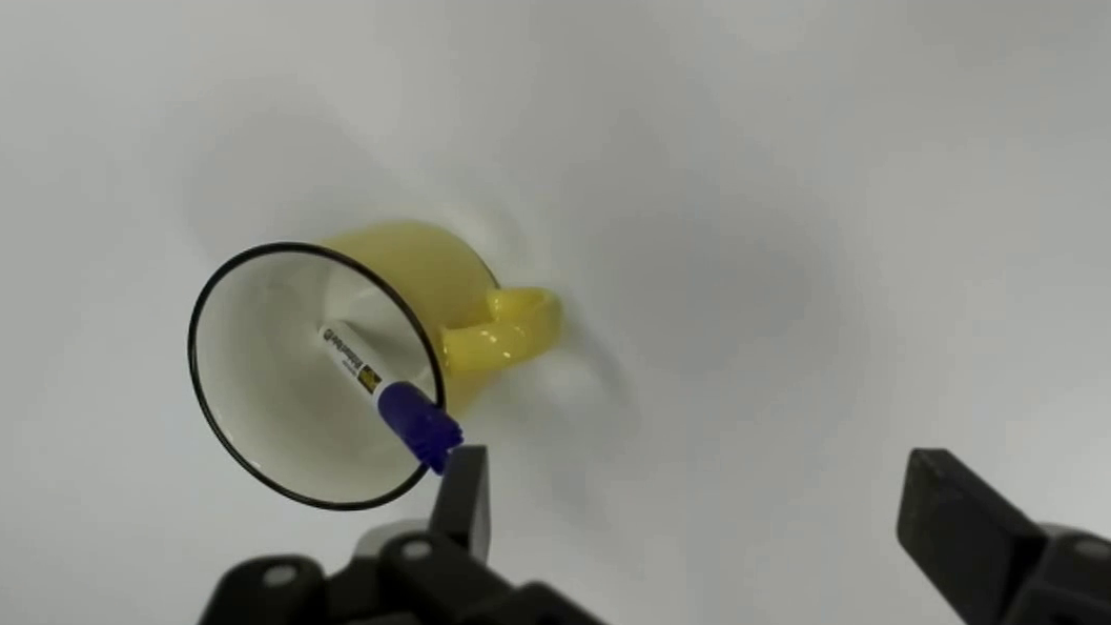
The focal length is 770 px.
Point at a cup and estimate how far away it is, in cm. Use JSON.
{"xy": [395, 277], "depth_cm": 25.0}
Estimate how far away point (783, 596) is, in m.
0.34
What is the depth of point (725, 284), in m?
0.30
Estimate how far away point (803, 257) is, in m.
0.29
